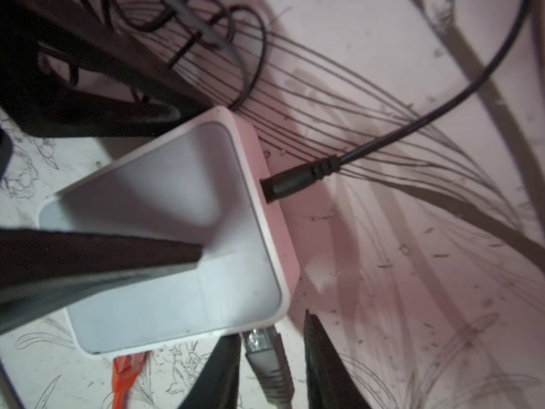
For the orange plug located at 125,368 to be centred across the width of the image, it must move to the right.
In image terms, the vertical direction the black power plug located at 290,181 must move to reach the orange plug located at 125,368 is down.
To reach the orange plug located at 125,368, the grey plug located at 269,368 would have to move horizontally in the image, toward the left.
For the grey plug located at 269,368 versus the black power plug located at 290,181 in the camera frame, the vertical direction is down.
